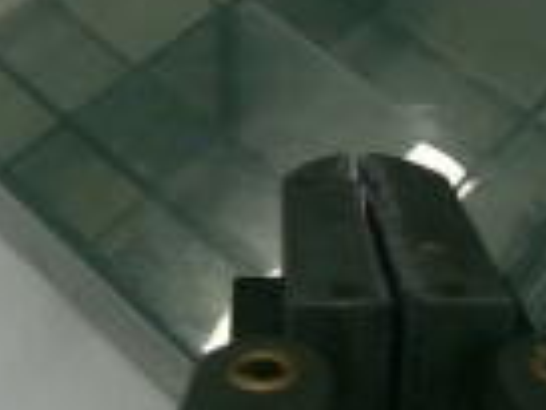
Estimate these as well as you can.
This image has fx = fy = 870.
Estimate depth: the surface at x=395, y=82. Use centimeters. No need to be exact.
19
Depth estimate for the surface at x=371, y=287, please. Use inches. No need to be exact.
3
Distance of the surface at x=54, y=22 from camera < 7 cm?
no
